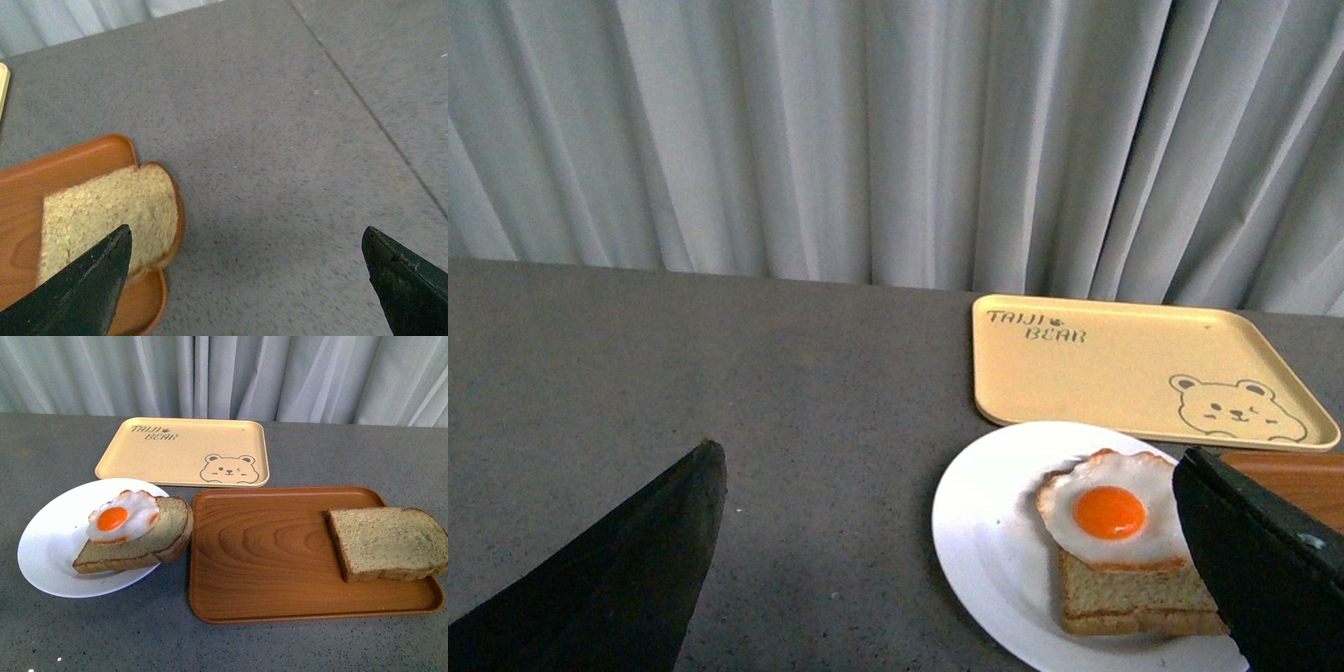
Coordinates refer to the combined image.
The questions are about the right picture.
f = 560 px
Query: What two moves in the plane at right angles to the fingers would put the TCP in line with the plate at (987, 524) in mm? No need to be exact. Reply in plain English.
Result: 54mm right and 227mm down should do it.
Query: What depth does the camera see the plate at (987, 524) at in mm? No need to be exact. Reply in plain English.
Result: That's 380mm.
